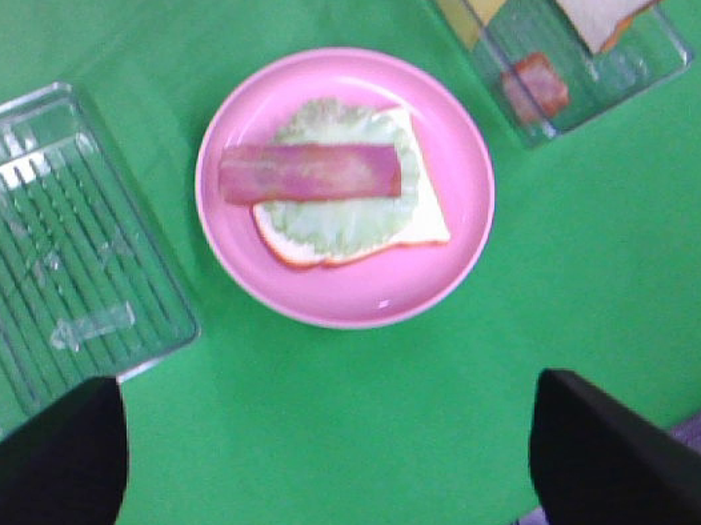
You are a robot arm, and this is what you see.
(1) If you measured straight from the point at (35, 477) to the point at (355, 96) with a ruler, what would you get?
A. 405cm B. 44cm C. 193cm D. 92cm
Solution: B. 44cm
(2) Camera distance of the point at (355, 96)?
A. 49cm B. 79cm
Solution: A. 49cm
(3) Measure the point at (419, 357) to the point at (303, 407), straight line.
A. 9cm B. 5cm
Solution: A. 9cm
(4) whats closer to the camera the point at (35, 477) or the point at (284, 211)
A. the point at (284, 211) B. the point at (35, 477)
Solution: B. the point at (35, 477)
